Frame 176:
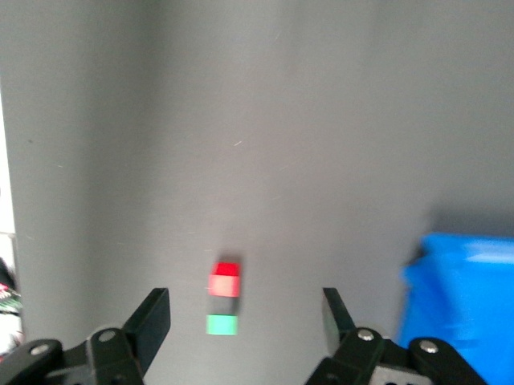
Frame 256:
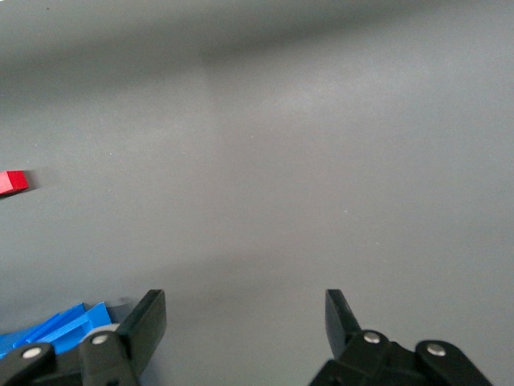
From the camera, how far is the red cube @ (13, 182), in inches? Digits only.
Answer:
22.7
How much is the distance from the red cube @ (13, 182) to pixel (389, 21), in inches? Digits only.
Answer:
29.1
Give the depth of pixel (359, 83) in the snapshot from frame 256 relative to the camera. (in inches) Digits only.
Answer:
21.7
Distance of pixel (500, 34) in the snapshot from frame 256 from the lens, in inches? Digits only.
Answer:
20.9
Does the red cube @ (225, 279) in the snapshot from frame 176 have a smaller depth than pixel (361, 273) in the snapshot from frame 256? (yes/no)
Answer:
yes
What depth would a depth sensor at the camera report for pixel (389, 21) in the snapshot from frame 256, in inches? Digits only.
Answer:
21.0
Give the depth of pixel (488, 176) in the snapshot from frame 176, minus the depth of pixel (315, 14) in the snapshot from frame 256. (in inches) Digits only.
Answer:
-4.1
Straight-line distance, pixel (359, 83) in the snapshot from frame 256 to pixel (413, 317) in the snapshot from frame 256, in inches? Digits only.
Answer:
18.0
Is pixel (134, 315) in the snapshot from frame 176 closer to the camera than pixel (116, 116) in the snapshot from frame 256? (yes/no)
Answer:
yes
